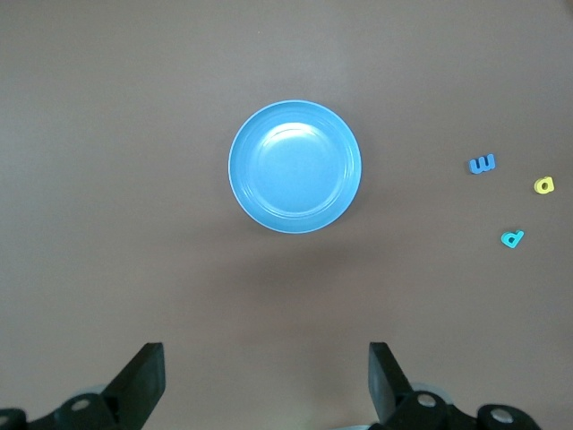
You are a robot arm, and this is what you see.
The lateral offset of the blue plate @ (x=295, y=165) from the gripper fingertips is 0.020 m right.
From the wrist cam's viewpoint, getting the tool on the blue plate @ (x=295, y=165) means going up.
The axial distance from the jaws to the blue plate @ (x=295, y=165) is 0.381 m.
